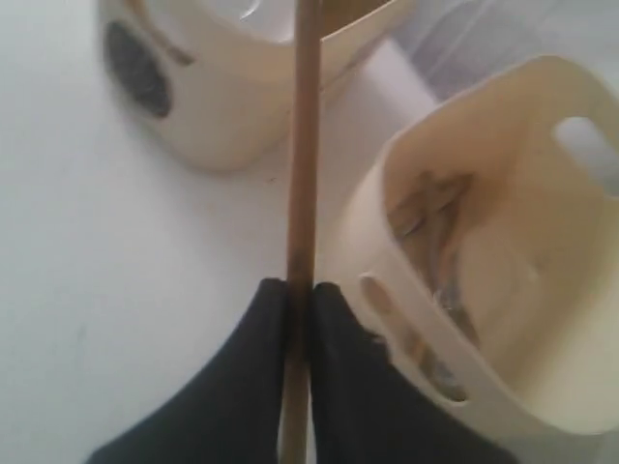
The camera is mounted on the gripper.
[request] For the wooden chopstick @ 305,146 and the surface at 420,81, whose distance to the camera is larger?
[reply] The more distant is the surface at 420,81.
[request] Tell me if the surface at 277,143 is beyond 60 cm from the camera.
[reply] Nope.
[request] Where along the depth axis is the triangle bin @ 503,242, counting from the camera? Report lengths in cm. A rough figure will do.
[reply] 44 cm, roughly.
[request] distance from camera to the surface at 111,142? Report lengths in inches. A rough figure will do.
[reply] Its depth is about 15 in.
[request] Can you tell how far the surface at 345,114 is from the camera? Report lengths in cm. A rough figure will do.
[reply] 48 cm or so.
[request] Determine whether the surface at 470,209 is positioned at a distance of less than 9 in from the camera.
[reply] Nope.
